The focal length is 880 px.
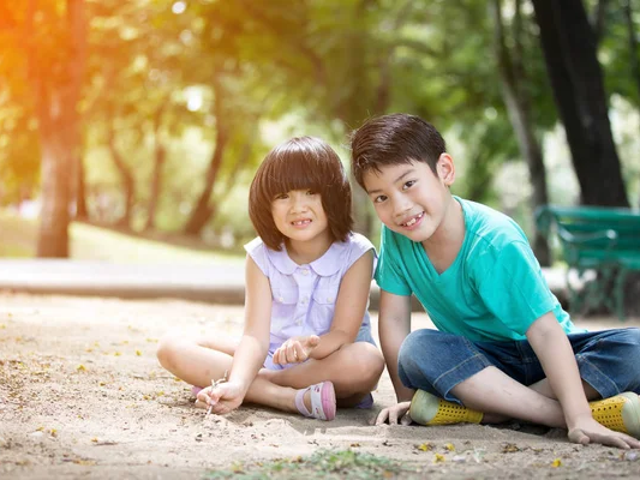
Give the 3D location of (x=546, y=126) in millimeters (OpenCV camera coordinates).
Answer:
(3849, -1925, 14819)

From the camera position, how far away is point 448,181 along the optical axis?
3.31 meters

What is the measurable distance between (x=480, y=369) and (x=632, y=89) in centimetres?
1174

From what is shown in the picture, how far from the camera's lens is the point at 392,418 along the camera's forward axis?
329 cm

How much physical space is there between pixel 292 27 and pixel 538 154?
431 cm

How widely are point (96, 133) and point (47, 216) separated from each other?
1021cm

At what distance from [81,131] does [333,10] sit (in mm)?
7230

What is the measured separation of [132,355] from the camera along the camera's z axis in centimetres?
464

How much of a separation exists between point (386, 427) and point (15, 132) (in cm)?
1498

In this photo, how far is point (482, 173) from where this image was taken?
71.8 ft

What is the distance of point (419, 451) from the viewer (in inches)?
111

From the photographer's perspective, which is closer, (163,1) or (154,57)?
(163,1)

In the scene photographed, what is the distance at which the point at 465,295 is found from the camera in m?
3.24

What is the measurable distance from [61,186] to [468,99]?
724cm

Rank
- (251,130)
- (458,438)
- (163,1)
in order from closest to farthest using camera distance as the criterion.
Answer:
(458,438) → (163,1) → (251,130)

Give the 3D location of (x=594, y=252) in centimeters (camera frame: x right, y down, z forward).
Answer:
(243, 11, 771)

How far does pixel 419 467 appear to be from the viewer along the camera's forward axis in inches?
101

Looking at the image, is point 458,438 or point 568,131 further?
point 568,131

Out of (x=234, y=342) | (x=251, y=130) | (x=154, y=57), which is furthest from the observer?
(x=251, y=130)

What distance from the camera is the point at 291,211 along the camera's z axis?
3424 mm

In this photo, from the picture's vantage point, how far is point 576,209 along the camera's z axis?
302 inches

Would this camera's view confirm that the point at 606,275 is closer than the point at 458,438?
No

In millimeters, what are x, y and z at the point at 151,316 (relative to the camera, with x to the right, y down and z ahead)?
(-1276, 579, 6683)
